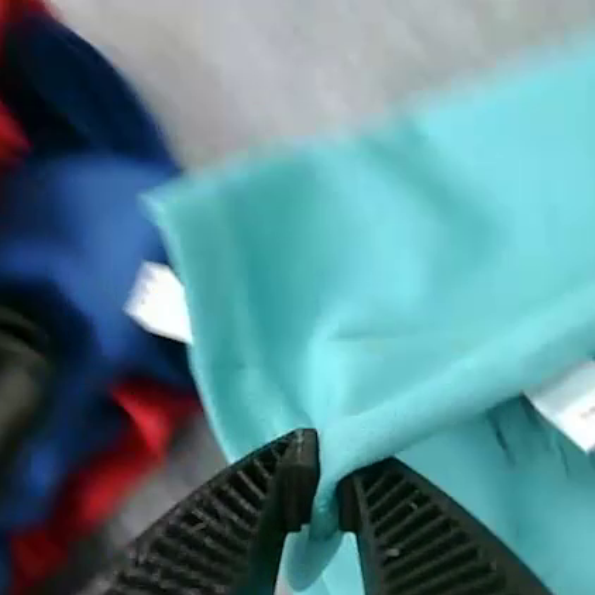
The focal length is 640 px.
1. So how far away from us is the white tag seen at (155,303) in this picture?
Around 154 millimetres.
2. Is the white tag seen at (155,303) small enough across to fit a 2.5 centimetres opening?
Yes.
